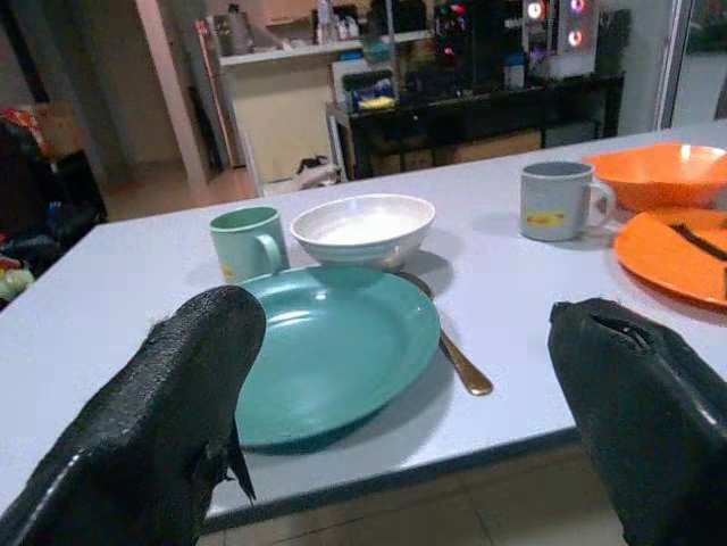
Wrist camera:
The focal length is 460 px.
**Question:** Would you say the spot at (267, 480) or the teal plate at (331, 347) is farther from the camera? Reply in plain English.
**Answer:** Probably the teal plate at (331, 347).

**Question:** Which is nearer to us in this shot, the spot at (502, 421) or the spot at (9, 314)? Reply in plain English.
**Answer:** The closer one is the spot at (502, 421).

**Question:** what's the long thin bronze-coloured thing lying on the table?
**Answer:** a piece of cutlery

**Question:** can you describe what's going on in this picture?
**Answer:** a gripper with two black fingers is facing a white table set with plates, bowls and mugs in green, white, grey and orange. behind it is a room with a dark desk, some glowing computer lights and a cluttered counter.

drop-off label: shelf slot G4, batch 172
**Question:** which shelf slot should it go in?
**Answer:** slot G4

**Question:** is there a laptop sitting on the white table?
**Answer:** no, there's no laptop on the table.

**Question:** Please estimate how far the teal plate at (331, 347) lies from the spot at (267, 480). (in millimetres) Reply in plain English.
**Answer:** Around 129 millimetres, point to point.

